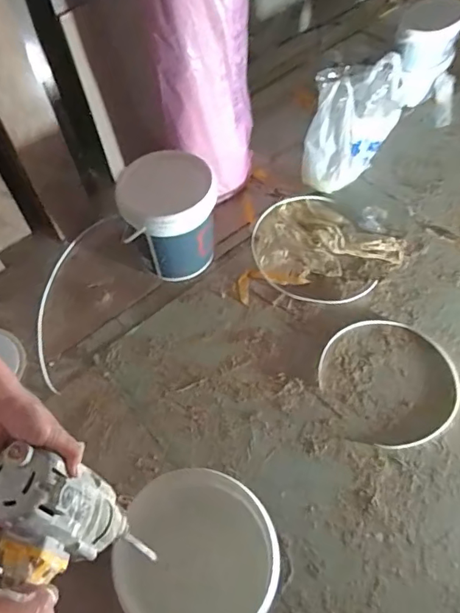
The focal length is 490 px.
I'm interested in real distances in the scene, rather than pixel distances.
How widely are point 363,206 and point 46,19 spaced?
1287mm

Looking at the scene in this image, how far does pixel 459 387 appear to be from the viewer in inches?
57.21

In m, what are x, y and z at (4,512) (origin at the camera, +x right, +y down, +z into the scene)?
(-0.217, 0.195, 0.451)

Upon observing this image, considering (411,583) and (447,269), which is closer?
(411,583)

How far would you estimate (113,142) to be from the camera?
1.826m

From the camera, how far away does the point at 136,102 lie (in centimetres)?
165.5

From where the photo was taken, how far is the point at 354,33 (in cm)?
247.2

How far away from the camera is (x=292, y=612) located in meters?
1.140

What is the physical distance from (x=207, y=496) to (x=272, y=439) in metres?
0.406

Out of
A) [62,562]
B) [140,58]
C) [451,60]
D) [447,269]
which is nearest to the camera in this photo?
[62,562]

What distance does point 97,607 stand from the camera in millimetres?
1112

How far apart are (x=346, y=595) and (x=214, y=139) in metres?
1.337

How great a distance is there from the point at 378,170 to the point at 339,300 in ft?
2.127

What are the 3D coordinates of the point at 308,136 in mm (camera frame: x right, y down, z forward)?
(284, -652, 1878)

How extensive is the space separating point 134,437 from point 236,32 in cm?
119.5

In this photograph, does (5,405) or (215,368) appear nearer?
(5,405)

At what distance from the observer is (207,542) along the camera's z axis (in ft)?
3.112

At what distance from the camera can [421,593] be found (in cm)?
116.1

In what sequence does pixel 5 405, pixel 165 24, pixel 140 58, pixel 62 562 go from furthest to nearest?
pixel 140 58 > pixel 165 24 > pixel 62 562 > pixel 5 405

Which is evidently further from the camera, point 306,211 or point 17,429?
point 306,211

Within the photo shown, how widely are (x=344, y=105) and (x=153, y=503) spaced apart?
1422 mm

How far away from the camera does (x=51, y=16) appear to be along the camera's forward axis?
4.922 ft

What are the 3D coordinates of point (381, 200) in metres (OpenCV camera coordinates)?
(0.562, -0.408, 1.914)
